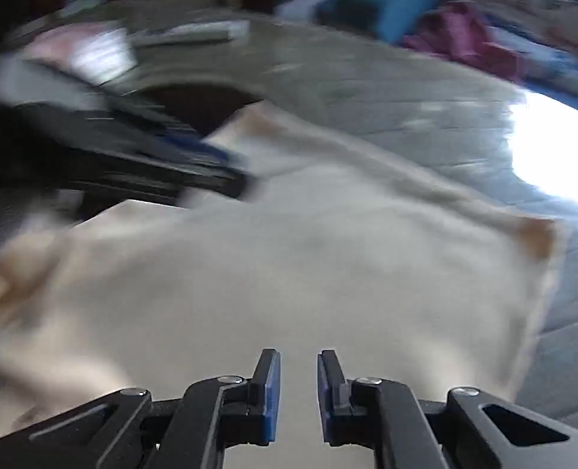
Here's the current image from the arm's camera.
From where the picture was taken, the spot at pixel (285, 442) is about 7.3 inches away.
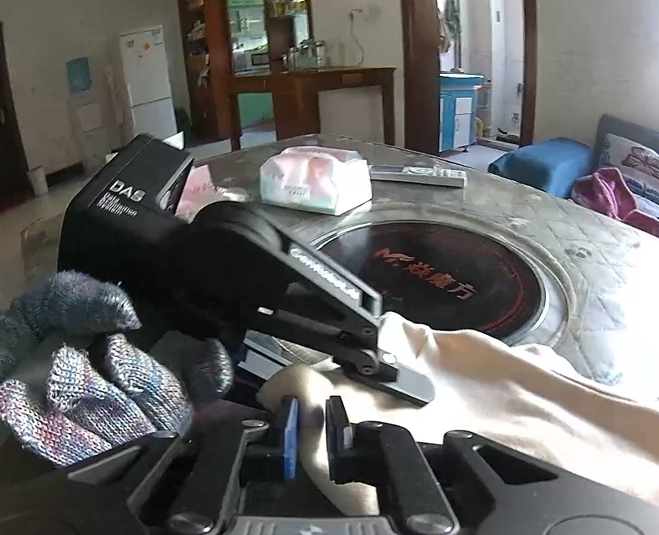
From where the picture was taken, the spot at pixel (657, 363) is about 9.4 inches away.
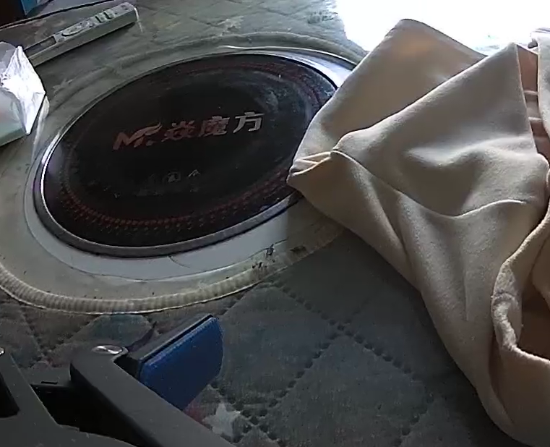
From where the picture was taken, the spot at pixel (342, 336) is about 9.2 inches away.
